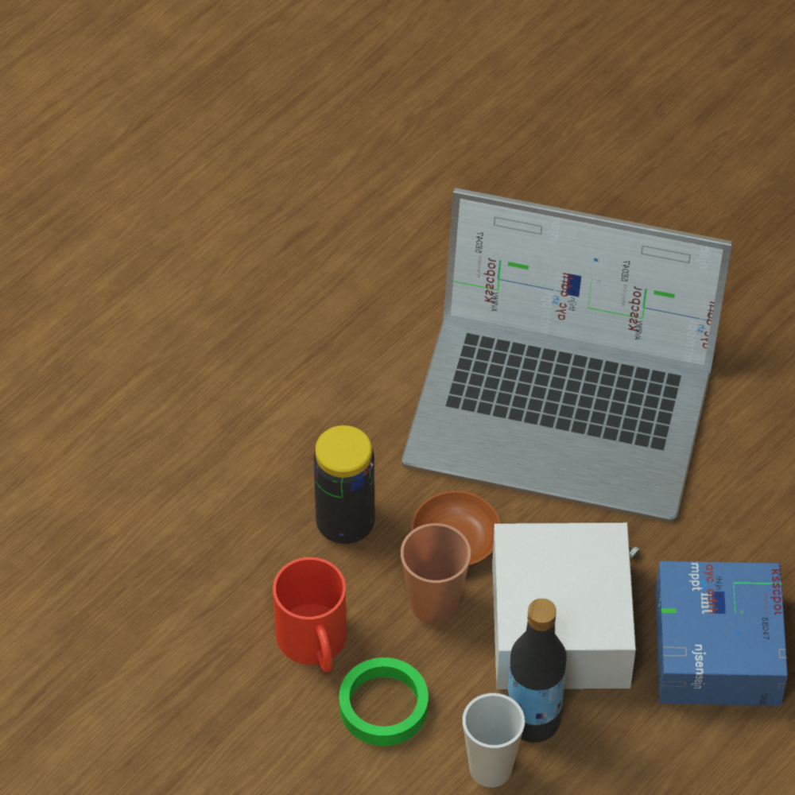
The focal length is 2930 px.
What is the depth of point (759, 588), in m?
3.255
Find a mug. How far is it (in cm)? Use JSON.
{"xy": [310, 611], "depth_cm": 331.1}
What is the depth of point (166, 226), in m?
3.639
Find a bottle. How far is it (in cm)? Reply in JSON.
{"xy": [538, 672], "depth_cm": 310.1}
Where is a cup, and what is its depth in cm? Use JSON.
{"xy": [435, 571], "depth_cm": 331.5}
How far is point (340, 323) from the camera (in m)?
3.552
